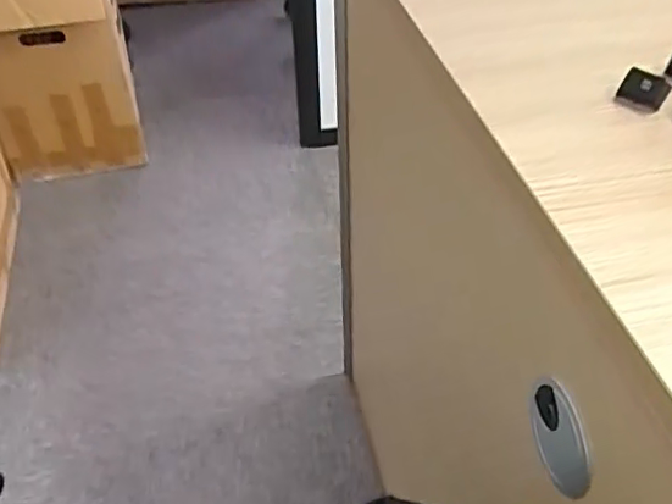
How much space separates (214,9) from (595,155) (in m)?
2.25

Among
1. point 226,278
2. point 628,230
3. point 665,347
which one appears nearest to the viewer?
point 665,347

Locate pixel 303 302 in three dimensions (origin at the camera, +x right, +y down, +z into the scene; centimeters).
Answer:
(-6.0, 9.4, 131.8)

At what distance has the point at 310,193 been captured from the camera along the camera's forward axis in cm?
152.2

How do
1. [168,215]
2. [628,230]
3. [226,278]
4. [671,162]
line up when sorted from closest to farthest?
1. [628,230]
2. [671,162]
3. [226,278]
4. [168,215]

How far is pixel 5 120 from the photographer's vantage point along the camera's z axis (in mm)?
1536

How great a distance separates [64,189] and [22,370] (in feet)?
1.62

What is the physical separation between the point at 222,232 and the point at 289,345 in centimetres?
38.2

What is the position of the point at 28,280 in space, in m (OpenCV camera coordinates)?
(-0.606, 0.056, 1.433)

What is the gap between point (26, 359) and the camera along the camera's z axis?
126.0 centimetres

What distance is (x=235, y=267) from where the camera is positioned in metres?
1.35

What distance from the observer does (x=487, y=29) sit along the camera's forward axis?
48.2 cm

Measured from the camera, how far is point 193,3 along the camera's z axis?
8.046ft

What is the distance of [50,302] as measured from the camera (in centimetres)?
140.8

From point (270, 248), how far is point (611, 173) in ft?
3.61

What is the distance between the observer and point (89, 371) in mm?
1261

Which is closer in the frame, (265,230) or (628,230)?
(628,230)

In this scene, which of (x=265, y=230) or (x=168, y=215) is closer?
(x=265, y=230)

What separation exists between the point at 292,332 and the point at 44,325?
19.15 inches

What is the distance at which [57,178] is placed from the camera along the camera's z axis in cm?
166.6

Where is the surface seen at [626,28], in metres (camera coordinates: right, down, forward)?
(0.208, -0.160, 0.493)

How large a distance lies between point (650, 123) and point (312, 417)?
0.84 m

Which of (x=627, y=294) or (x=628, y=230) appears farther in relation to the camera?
(x=628, y=230)
